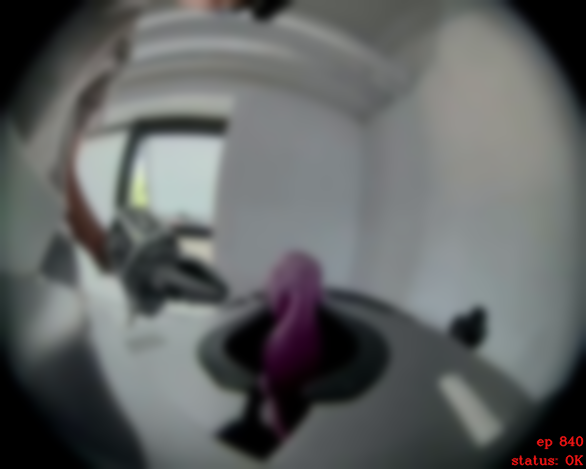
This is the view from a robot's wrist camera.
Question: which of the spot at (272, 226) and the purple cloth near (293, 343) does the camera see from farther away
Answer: the spot at (272, 226)

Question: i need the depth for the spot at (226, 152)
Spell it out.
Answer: sixty-nine centimetres

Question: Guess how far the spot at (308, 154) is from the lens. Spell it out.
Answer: eighty-eight centimetres

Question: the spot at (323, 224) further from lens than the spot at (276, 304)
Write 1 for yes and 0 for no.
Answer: 1

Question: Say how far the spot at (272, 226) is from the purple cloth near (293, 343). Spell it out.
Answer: eighty centimetres

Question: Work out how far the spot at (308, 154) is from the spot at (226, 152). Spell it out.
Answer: fifty-three centimetres

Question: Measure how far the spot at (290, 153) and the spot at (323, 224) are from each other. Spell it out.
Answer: fifty-three centimetres

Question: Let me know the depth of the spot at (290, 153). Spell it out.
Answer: eighty-three centimetres

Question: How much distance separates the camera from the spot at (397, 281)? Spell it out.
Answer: seventy-two centimetres

